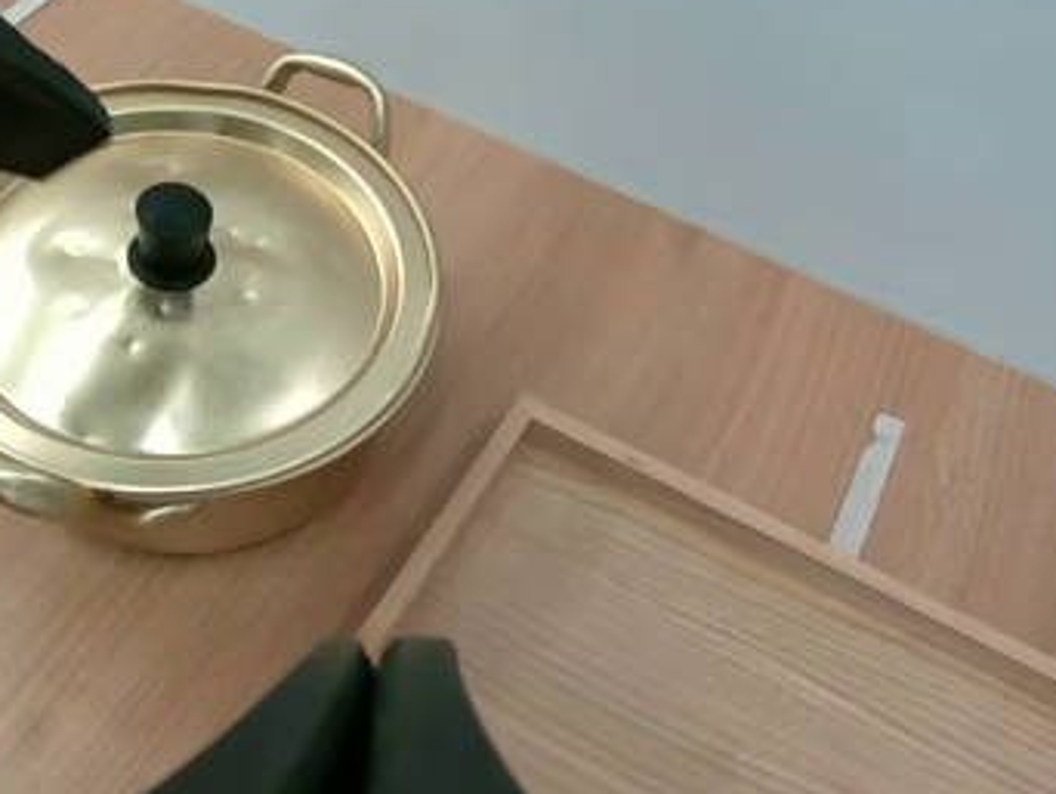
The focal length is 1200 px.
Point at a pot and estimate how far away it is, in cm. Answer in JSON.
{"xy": [162, 338], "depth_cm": 36.7}
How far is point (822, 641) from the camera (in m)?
0.409
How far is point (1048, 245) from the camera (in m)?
0.466
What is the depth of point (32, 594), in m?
0.389
